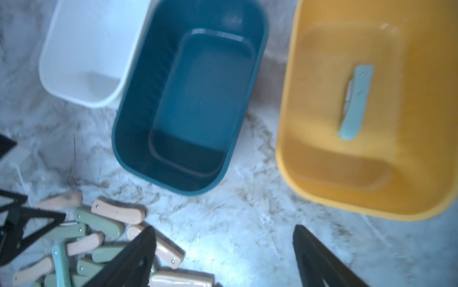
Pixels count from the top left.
Input: Where does the white box seen at 74,62 sit, left or right, with respect to the gripper?
Output: left
Input: Where does the dark blue box seen at 134,124 sit, left or right, with respect to the gripper?
Output: left
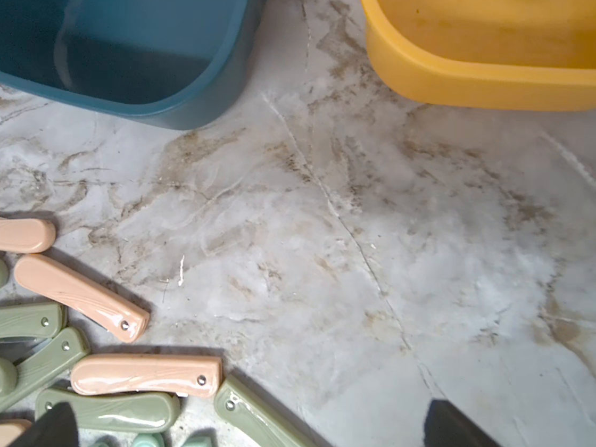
Input: Where does the yellow box seen at 469,81 sit, left or right, with respect to the gripper?
Output: right
Input: Where does the dark blue box seen at 104,103 sit, left or right, with respect to the gripper?
Output: left
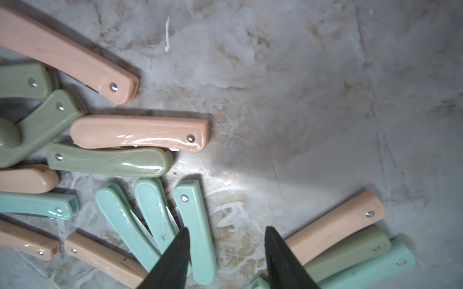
Input: Where does the pink knife seen at 336,223 sit, left or right, with respect to the gripper?
Output: right
Input: Where does the mint knife seen at 195,225 sit, left or right, with respect to the gripper?
Output: left
